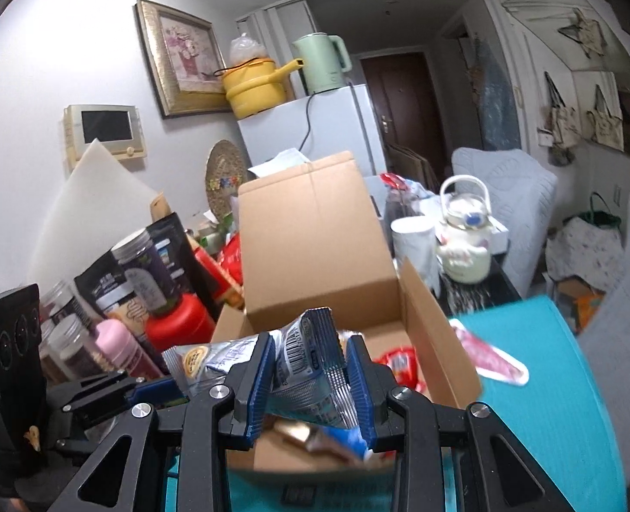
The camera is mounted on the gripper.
1. Has point (159, 89) got more than 0.4 m of space between it and the camera? Answer yes or no.
yes
2. Point (406, 344) is how far from the camera? Report lengths in metres. Round it. Use a full sentence.
From the lens, point (406, 344) is about 0.36 m away.
3. How far is point (376, 463) from me, looking through this camera? Report lengths in metres. Round it. Use a full sentence.
The camera sees point (376, 463) at a depth of 0.16 m.
4. How far does point (239, 115) lie from the point of view of this shot? Report lengths in metres. Round it. Use a full sentence.
Point (239, 115) sits 0.90 m from the camera.
